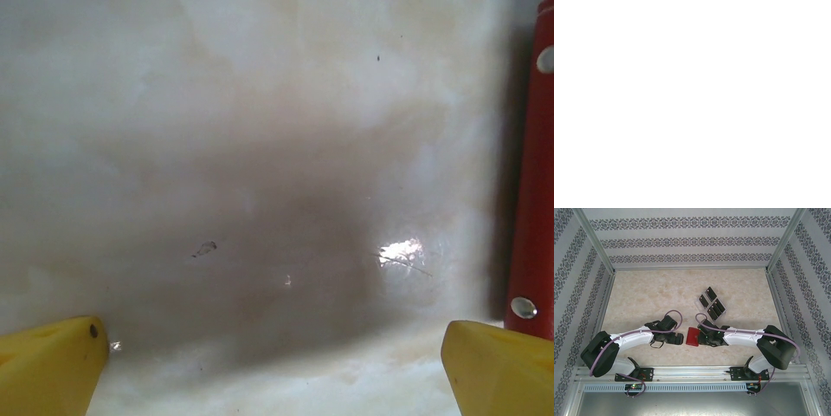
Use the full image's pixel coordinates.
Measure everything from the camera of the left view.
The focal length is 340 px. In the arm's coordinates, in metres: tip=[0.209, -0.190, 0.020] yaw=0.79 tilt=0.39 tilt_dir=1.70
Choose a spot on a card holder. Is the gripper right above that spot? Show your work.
Card holder: at (530, 174)
Where the gripper would land: (266, 319)
Error right in the picture ≈ 0.077 m
Error up in the picture ≈ 0.043 m
Picture right, in the arm's axes = (cos(yaw), sin(yaw)) = (cos(0.79), sin(0.79)) = (0.704, 0.710)
Picture up, in the arm's axes = (-sin(yaw), cos(yaw)) = (-0.710, 0.704)
Move = error right × picture right + error up × picture up = 0.077 × (0.704, 0.710) + 0.043 × (-0.710, 0.704) = (0.024, 0.085) m
Target = tip + move = (0.209, -0.190) + (0.024, 0.085) = (0.233, -0.105) m
Length of the move = √(0.024² + 0.085²) = 0.088 m
Lined up (within 0.02 m)? 0.088 ≥ 0.02, so no
